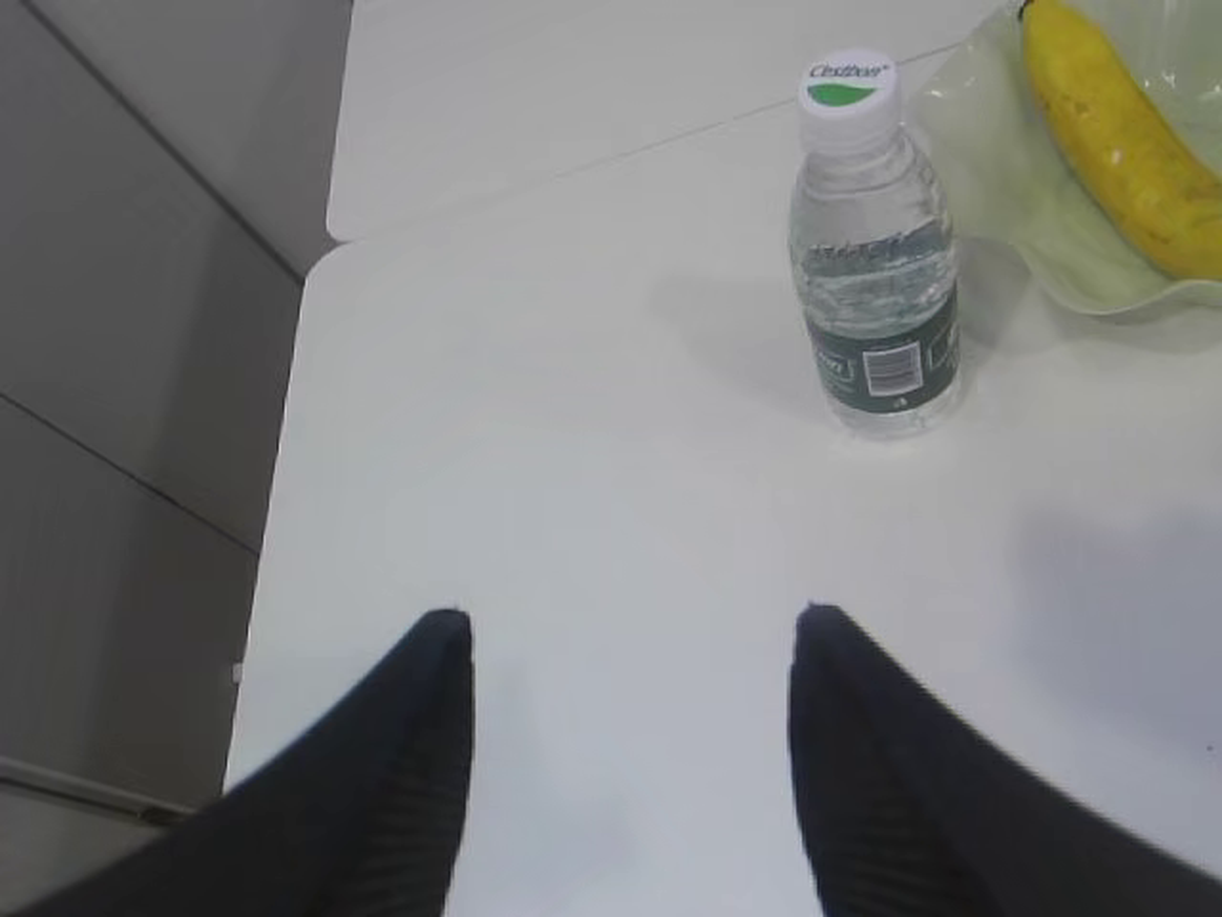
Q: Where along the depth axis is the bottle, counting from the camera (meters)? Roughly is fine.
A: I'd say 0.32 m.
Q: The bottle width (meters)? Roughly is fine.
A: Best guess: 0.06 m.
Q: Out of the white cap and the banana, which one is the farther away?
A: The banana is the farther one.
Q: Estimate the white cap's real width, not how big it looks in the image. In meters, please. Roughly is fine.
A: That'd be about 0.03 m.
